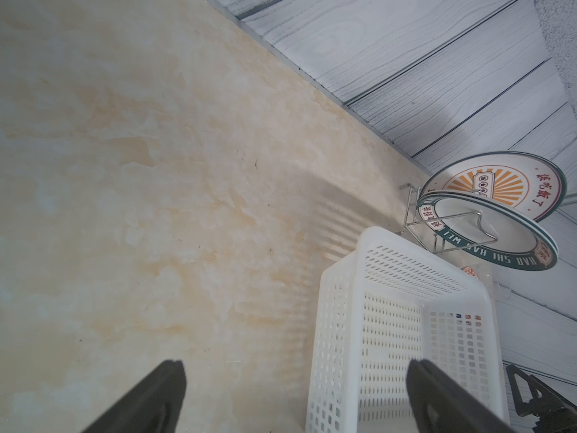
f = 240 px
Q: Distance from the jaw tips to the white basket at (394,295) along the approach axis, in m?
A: 0.263m
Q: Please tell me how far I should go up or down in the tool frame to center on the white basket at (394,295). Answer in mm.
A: 201mm down
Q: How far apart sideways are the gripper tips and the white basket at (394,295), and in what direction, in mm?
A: 185mm to the right
